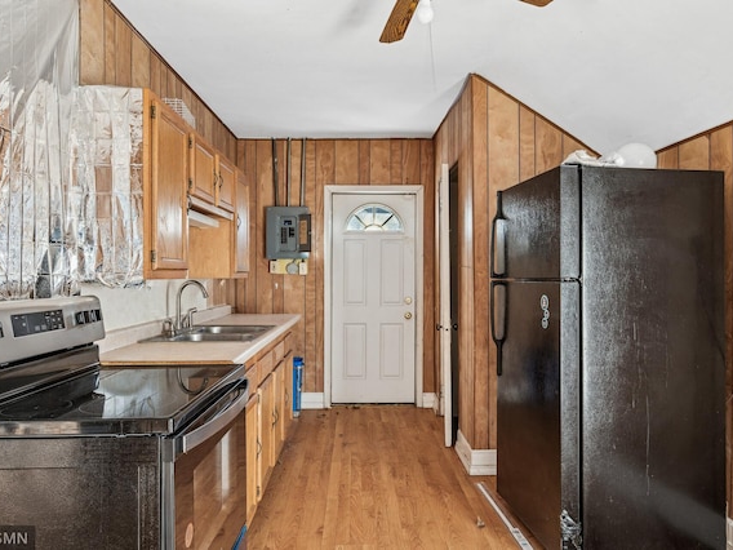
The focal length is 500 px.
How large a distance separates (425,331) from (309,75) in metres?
2.55

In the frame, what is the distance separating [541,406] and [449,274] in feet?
5.03

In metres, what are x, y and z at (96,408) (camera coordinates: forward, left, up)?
(1.24, 0.67, -0.33)

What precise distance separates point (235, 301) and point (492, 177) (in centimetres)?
271

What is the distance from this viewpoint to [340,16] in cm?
253

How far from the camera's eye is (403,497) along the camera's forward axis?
114 inches

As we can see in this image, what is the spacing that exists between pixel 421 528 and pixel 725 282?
74.0 inches

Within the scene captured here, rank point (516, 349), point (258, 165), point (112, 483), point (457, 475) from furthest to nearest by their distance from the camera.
point (258, 165) → point (457, 475) → point (516, 349) → point (112, 483)

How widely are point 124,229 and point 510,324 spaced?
1865mm

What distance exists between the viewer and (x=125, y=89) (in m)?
2.02

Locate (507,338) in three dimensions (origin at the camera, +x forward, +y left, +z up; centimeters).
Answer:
(265, -74, -33)

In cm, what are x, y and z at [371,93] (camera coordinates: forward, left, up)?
(358, -3, 129)

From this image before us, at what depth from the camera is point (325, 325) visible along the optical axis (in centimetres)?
477

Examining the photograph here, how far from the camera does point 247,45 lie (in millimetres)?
2869

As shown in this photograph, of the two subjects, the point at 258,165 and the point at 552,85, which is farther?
the point at 258,165

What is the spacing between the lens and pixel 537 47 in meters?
2.67

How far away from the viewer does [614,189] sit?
2109mm

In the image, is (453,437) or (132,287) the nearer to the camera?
(132,287)

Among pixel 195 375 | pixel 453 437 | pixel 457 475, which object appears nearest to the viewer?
pixel 195 375

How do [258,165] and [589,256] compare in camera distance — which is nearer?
[589,256]

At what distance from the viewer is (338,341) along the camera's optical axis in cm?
486

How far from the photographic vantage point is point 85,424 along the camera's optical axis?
1115mm

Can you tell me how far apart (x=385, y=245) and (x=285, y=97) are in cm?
175
